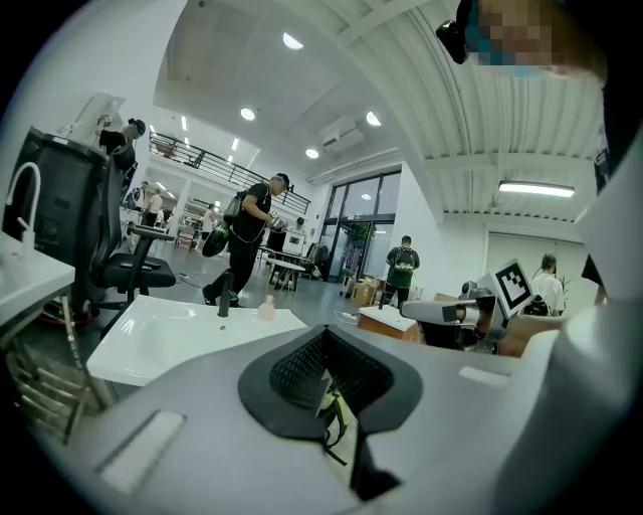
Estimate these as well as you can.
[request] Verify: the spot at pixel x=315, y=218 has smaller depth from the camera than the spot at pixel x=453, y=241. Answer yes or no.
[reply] No
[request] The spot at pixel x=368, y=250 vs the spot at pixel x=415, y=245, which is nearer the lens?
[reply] The spot at pixel x=415, y=245
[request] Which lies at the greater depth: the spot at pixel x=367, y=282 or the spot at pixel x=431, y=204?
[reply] The spot at pixel x=367, y=282
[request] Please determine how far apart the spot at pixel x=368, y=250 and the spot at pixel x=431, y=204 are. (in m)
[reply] Roughly 2.64 metres
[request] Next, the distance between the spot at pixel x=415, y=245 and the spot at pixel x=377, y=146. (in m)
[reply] Roughly 3.81 metres
